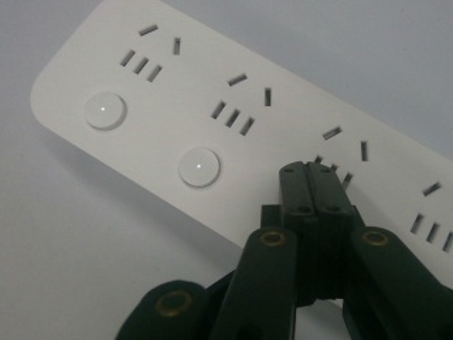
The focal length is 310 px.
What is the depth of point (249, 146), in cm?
11.2
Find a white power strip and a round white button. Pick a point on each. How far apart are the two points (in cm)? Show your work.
White power strip: at (179, 108), depth ≈ 11.4 cm
Round white button: at (104, 105), depth ≈ 11.2 cm
Gap across the image ≈ 2.7 cm
Depth gap = 11.4 - 11.2 = 0.2 cm
Total distance = sqrt(gap across the image^2 + depth gap^2) = sqrt(2.7^2 + 0.2^2) = 2.7 cm
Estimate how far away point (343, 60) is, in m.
0.156
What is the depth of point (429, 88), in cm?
15.5
